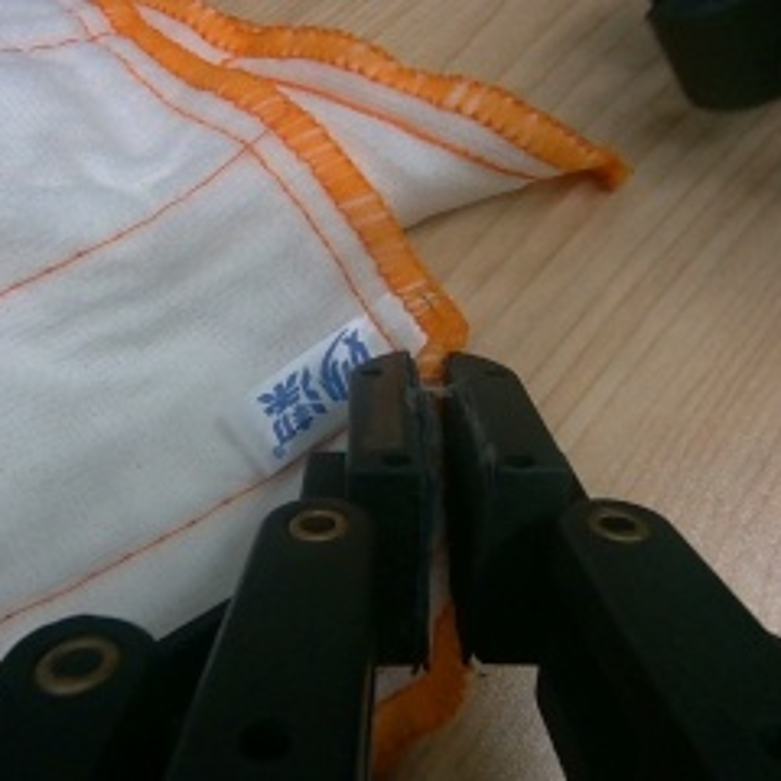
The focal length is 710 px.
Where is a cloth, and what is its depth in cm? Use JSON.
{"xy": [47, 268], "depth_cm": 11.1}
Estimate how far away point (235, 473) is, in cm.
9.7
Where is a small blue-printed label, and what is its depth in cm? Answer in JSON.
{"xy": [301, 398], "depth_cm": 10.0}
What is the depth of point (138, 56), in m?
0.14
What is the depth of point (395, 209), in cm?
13.0
